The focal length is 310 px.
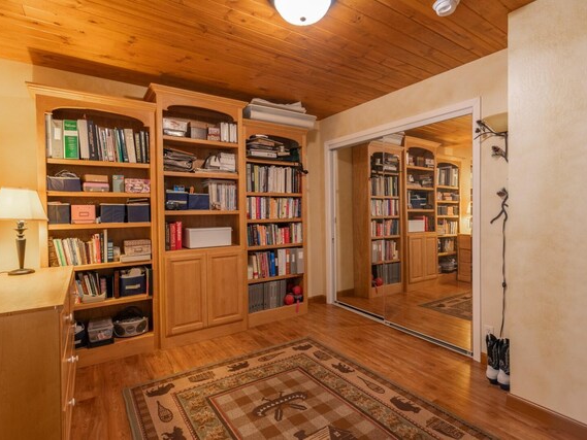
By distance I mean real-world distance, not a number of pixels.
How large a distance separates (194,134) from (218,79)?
55 cm

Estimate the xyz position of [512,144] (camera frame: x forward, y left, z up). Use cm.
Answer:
(188, -131, 45)

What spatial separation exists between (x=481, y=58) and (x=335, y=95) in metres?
1.31

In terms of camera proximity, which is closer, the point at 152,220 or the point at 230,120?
the point at 152,220

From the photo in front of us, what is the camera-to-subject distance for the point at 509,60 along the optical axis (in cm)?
188

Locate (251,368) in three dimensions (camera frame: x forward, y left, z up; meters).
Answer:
(2.39, 0.33, -1.14)

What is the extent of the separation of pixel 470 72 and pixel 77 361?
384 cm

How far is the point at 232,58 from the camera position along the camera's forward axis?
8.04 feet

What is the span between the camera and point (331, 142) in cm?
395

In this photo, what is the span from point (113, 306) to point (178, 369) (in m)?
0.92

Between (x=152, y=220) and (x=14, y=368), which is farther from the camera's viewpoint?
(x=152, y=220)

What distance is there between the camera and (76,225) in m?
2.41

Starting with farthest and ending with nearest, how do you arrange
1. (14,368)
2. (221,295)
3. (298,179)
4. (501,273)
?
(298,179)
(221,295)
(501,273)
(14,368)

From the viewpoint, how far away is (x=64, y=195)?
2.38 meters

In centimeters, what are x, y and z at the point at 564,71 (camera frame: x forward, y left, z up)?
(166, -144, 79)

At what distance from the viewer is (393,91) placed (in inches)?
125

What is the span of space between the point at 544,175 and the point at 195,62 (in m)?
2.54

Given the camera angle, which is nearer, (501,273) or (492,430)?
(492,430)

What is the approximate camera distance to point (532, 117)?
178 cm

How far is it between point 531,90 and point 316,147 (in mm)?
2596

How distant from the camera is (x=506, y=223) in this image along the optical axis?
2.29m

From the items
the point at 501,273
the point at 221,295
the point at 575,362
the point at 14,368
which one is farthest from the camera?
the point at 221,295

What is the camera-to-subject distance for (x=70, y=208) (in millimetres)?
2420
